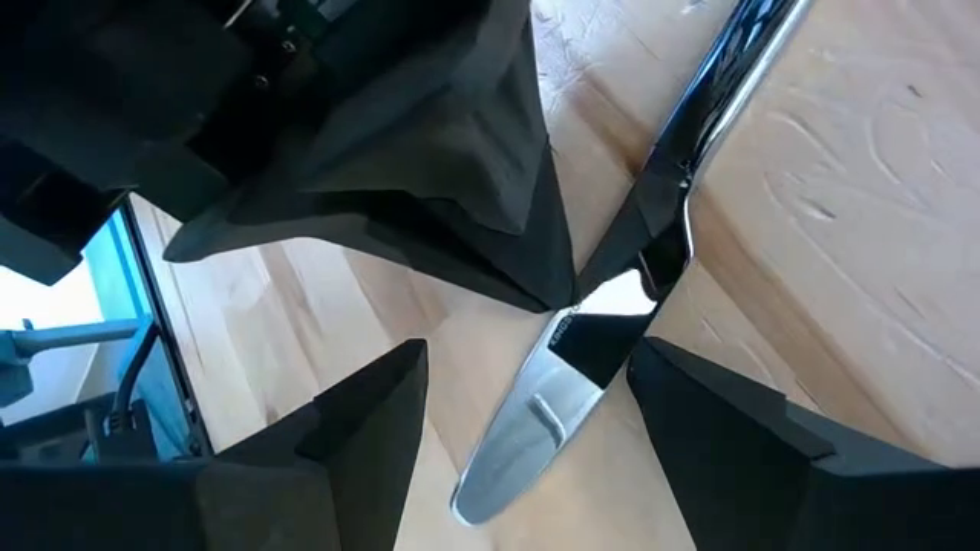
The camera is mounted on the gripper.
> Describe the move, relative to the hand, that would put the fingertips at the straight shiny silver table knife @ (645, 251). [mm]
Right by 20 millimetres; up by 26 millimetres; back by 1 millimetre
